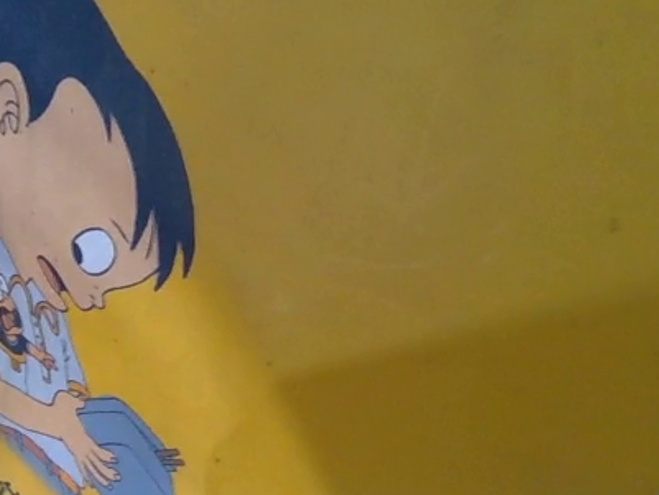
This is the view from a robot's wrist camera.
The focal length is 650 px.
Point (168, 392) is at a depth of 9.5 centimeters.
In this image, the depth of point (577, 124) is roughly 5.6 centimeters.
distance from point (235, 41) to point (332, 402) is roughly 4.3 centimeters
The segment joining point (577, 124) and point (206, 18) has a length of 4.1 centimeters.
